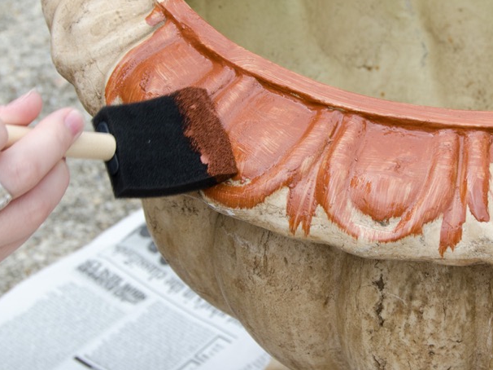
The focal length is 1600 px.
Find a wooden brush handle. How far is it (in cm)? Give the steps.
Pixel: (79, 146)
Endpoints: (6, 131), (114, 149)
Span in the image = sqrt((114 - 6)^2 + (149 - 131)^2) = 109 px
True span ≈ 4.1 cm
Distance = focal length * true span / span in the image = 1600 * 4.1 / 109 = 60.2 cm
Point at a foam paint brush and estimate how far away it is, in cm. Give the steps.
Pixel: (156, 145)
Endpoints: (8, 142), (231, 148)
Span in the image = sqrt((231 - 8)^2 + (148 - 142)^2) = 223 px
True span ≈ 8.6 cm
Distance = focal length * true span / span in the image = 1600 * 8.6 / 223 = 61.7 cm
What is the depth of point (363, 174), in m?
0.593
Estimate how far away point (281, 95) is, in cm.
62.0
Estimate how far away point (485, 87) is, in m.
0.929
